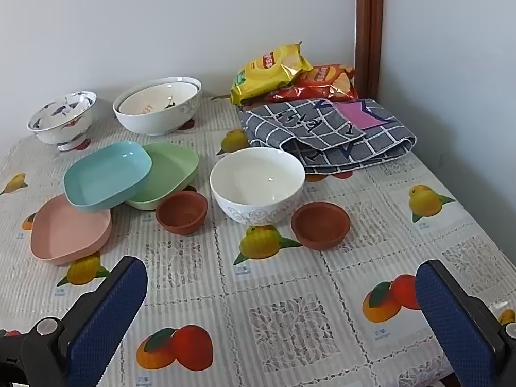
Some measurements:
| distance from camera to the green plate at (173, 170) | 51 centimeters |
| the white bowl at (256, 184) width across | 12 centimeters |
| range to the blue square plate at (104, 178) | 45 centimeters |
